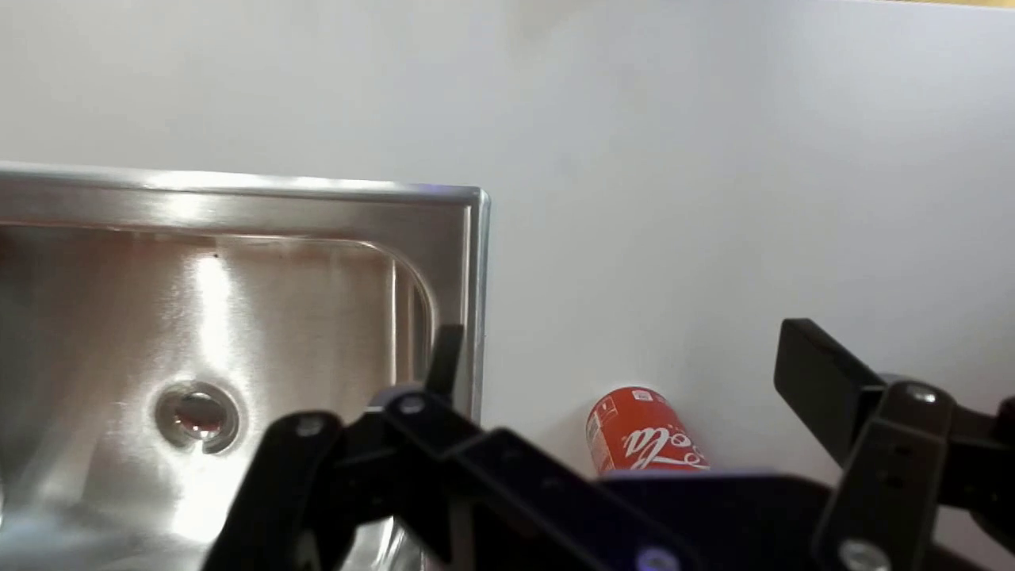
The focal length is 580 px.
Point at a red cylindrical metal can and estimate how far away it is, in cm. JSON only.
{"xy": [636, 434], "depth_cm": 30.6}
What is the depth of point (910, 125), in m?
0.33
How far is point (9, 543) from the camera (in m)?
0.48
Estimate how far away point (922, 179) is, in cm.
33.3
